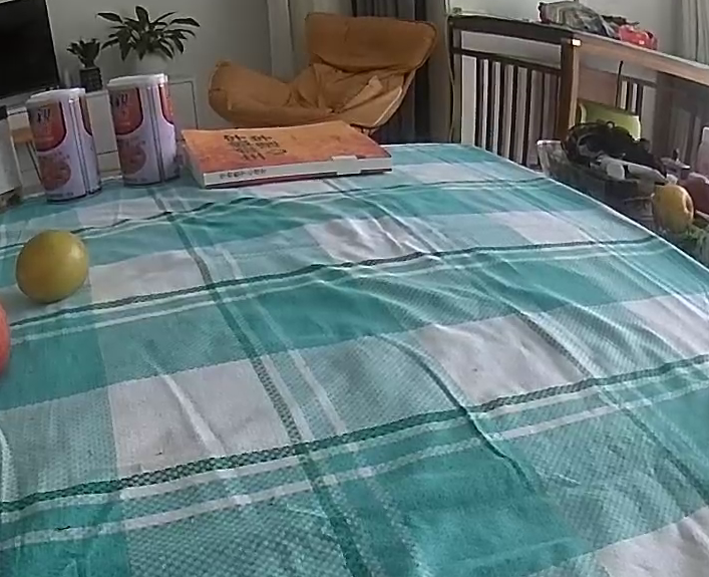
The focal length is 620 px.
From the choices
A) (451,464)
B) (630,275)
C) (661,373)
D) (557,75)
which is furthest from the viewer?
(557,75)

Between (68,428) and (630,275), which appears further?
(630,275)

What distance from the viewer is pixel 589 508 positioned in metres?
0.24

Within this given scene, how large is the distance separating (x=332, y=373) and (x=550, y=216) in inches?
13.97

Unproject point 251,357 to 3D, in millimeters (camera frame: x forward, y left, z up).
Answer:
(323, 55, -37)

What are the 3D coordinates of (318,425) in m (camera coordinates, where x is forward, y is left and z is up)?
(0.274, 0.016, -0.062)

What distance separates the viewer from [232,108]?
6.616 ft

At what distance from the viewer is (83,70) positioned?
260.7 cm

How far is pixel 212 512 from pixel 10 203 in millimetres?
532

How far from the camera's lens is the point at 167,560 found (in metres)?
0.19

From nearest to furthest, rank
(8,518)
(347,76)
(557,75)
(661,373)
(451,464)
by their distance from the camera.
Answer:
1. (8,518)
2. (451,464)
3. (661,373)
4. (557,75)
5. (347,76)

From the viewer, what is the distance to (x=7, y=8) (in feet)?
7.73

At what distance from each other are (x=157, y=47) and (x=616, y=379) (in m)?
2.82

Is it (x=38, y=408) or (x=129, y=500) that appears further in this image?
(x=38, y=408)

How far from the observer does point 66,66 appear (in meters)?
2.59

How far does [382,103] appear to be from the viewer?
193.0 centimetres

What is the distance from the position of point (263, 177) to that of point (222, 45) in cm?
254.7

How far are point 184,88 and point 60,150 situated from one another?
7.911ft

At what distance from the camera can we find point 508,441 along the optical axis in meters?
0.27

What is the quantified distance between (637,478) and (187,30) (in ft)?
9.78

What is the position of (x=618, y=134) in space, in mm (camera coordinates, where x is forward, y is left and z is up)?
(939, -440, 274)

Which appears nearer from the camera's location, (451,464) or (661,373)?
(451,464)

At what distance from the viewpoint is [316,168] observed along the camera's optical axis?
0.64 metres
